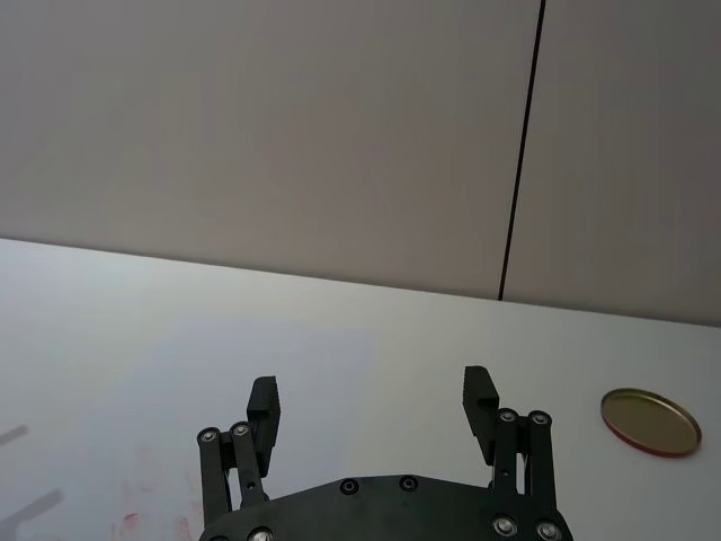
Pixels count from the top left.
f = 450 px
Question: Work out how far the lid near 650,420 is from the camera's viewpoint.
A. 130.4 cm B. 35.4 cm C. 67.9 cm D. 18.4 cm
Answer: B

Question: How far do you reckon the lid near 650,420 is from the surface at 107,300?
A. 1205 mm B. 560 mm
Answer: B

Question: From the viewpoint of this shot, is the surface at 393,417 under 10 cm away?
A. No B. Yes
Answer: A

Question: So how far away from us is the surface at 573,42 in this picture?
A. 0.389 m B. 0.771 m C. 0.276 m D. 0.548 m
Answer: A

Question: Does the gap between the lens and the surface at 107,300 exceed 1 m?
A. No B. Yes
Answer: A

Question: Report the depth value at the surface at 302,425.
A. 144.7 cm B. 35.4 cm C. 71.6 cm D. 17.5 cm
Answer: B

